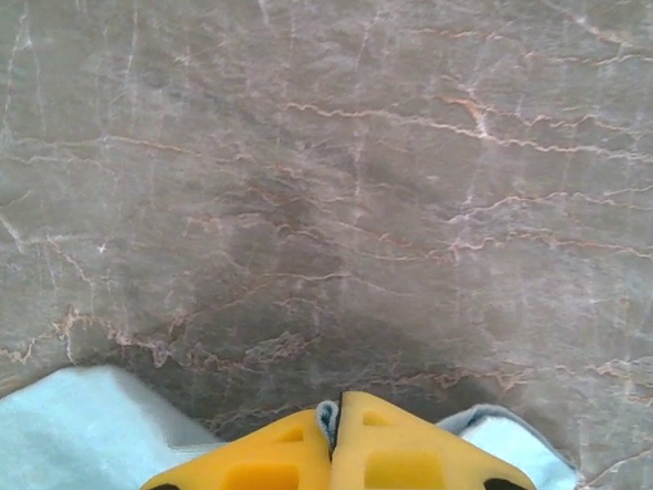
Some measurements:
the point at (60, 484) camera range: 0.170 metres.
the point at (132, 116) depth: 0.164 metres.
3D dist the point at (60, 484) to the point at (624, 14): 0.258 metres.
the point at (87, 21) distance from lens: 0.160 metres.
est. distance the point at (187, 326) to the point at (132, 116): 0.072 metres.
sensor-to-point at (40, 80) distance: 0.160 metres.
